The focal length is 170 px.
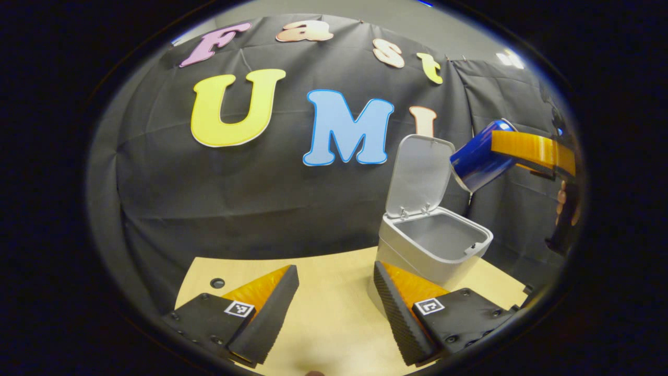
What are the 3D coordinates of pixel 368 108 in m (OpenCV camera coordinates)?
(0.136, -0.401, 0.589)

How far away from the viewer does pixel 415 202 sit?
37.0 cm

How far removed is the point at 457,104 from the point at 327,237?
1254mm

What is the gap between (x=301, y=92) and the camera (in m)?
0.489

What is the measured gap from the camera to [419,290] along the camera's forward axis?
80 mm

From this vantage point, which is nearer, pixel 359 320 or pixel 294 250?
pixel 359 320

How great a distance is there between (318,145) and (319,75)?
330 millimetres

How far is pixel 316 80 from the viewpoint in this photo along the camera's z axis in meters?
0.489

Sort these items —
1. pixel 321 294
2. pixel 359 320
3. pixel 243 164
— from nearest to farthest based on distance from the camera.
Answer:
pixel 359 320
pixel 321 294
pixel 243 164

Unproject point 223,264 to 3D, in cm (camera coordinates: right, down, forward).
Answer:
(-41.3, 29.2, 46.8)

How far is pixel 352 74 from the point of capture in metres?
0.522

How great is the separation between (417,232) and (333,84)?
64.6 cm

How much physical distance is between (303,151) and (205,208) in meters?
0.440

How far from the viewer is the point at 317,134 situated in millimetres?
550

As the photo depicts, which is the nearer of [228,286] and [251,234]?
[228,286]

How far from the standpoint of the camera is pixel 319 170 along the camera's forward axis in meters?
0.598

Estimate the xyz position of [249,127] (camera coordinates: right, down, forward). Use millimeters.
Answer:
(-285, -257, 463)

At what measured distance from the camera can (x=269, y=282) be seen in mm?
98

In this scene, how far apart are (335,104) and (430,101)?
1.913 feet

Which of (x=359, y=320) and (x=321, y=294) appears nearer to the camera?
(x=359, y=320)

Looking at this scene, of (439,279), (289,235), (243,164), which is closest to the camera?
(439,279)

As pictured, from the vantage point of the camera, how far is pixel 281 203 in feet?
1.901

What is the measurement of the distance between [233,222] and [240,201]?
0.333 ft
